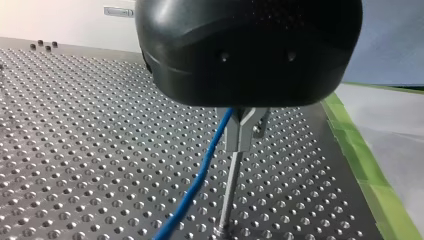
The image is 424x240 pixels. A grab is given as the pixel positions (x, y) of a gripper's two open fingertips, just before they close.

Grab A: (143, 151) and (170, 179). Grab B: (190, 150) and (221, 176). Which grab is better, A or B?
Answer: B

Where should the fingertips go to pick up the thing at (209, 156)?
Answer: [[189, 172], [223, 162]]

